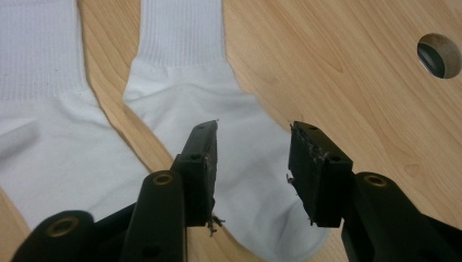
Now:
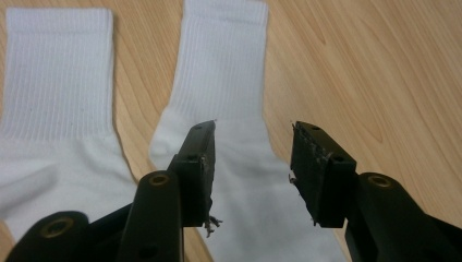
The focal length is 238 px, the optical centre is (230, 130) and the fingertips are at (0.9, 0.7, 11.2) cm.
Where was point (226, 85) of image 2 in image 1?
[189, 34]
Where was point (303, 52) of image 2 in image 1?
[258, 1]
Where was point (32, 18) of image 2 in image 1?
out of view
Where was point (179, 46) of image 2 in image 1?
[140, 4]
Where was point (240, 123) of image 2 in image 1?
[206, 66]
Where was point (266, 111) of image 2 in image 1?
[229, 55]
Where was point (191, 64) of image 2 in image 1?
[154, 20]
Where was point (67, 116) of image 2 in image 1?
[41, 77]
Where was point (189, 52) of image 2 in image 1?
[151, 10]
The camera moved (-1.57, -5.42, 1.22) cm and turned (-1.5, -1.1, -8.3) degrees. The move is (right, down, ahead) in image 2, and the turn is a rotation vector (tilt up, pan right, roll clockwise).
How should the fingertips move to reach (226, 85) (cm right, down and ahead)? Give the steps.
In image 1: (189, 34)
Lens distortion: small
Corrected for the turn = (189, 34) rotated by (1.5, 1.1, 8.3) degrees = (208, 22)
Disparity in y = 22 - 85 = -63 px
Pixels from centre = 22 - 130 = -108 px
Depth = (focal length * move down - pixels from centre * move ahead) / disparity = (238 * (-5.42) - (-108) * 1.22) / (-63) = (-1289.96 - (-131.76)) / (-63) = -1158.2 / (-63) = 18.4 cm
Right of the camera = (x - centre x) * depth / focal length = (226 - 230) * 18.4 / 238 = -0.3 cm
Down from the camera = (y - centre y) * depth / focal length = (85 - 130) * 18.4 / 238 = -3.5 cm
From the fingertips = (right, down, depth) - fingertips = (-0.3, -3.5, 18.4) - (0.9, 0.7, 11.2) = (-1.2, -4.2, 7.2) cm
Is that point where the fingertips would close? no
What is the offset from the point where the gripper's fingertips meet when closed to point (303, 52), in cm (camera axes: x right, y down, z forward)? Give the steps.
In image 1: (258, 1)
Lens distortion: small
Corrected for the turn = (258, 1) rotated by (1.5, 1.1, 8.3) degrees = (282, -2)
Disparity in y = -2 - 52 = -54 px
Pixels from centre = -2 - 130 = -132 px
Depth = (focal length * move down - pixels from centre * move ahead) / disparity = (238 * (-5.42) - (-132) * 1.22) / (-54) = (-1289.96 - (-161.04)) / (-54) = -1128.92 / (-54) = 20.9 cm
Right of the camera = (x - centre x) * depth / focal length = (303 - 230) * 20.9 / 238 = 6.4 cm
Down from the camera = (y - centre y) * depth / focal length = (52 - 130) * 20.9 / 238 = -6.8 cm
From the fingertips = (right, down, depth) - fingertips = (6.4, -6.8, 20.9) - (0.9, 0.7, 11.2) = (5.5, -7.5, 9.7) cm
Is that point where the fingertips would close? no
